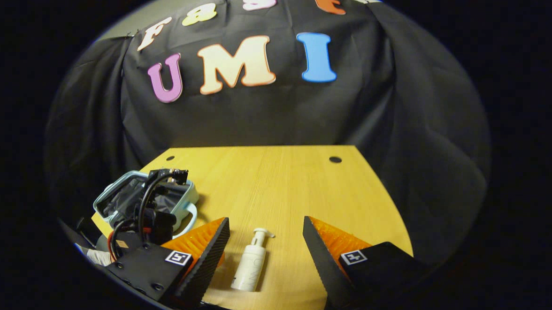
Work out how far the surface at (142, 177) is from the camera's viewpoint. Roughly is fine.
Approx. 44 cm
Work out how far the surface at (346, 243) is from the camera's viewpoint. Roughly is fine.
Approx. 9 cm
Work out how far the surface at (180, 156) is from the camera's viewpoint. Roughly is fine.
Approx. 75 cm
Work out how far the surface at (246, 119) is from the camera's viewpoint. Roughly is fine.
Approx. 74 cm
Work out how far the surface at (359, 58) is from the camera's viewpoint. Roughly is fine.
Approx. 52 cm
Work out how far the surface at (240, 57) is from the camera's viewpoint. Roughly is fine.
Approx. 57 cm
